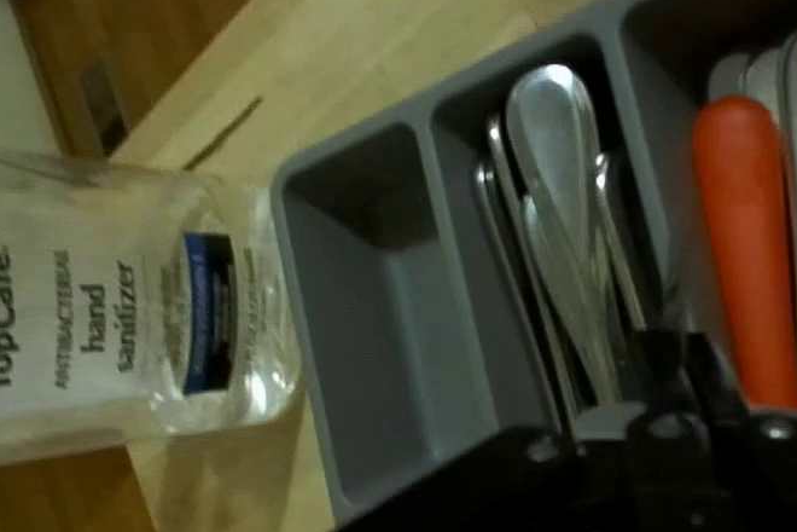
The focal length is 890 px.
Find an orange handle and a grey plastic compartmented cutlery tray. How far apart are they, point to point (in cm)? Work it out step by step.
Orange handle: at (737, 140), depth ≈ 23.6 cm
Grey plastic compartmented cutlery tray: at (420, 368), depth ≈ 31.8 cm
Gap across the image ≈ 11.4 cm
Depth gap = 31.8 − 23.6 = 8.2 cm
Distance = √(gap across the image² + depth gap²) = √(11.4² + 8.2²) = 14.0 cm
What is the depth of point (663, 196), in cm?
22.7
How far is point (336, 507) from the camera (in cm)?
28.6
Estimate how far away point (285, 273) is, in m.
0.30
